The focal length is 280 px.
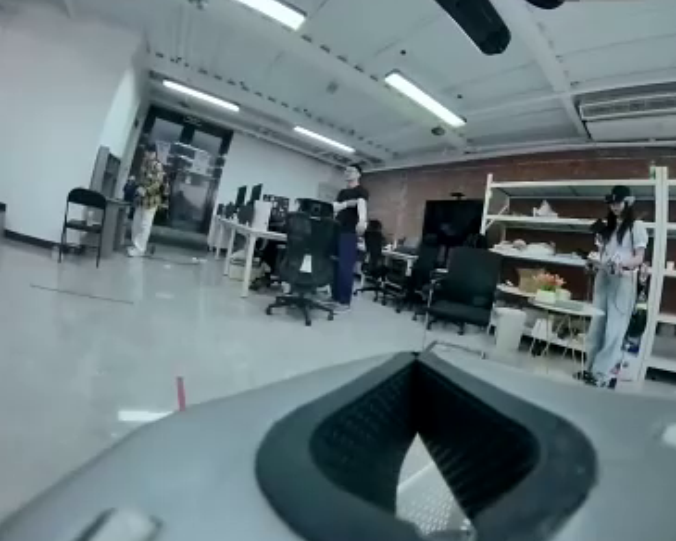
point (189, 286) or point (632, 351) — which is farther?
point (189, 286)

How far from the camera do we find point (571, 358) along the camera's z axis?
7.016ft

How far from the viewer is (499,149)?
3.458 m

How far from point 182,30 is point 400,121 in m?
3.351

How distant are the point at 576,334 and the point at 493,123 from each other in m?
2.913

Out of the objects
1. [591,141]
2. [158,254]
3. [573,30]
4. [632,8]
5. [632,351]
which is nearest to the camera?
[632,8]

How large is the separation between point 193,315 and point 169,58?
379.4cm

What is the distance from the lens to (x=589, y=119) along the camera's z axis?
1.841 meters

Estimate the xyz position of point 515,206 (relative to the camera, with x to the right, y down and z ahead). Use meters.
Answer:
(2.394, -0.813, 3.206)

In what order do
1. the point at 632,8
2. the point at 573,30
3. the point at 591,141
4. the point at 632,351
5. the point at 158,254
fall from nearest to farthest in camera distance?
the point at 632,8 < the point at 573,30 < the point at 632,351 < the point at 591,141 < the point at 158,254

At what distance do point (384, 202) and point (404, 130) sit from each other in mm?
1662

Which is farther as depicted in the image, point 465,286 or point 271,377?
point 465,286

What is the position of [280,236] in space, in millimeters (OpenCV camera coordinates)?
(-627, -359, 3080)

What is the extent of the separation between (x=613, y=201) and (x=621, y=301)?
78.5 centimetres

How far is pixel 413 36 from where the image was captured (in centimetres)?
200.0

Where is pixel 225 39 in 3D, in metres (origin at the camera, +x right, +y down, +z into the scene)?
(-1.548, -2.666, 2.705)

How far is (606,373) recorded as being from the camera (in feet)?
5.130

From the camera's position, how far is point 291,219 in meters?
2.628

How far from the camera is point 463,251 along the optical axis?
253.5cm

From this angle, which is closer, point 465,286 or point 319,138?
point 465,286

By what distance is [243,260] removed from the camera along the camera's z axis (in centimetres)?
406.1

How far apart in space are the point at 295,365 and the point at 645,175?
394.8 centimetres

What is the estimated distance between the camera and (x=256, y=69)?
331.7cm
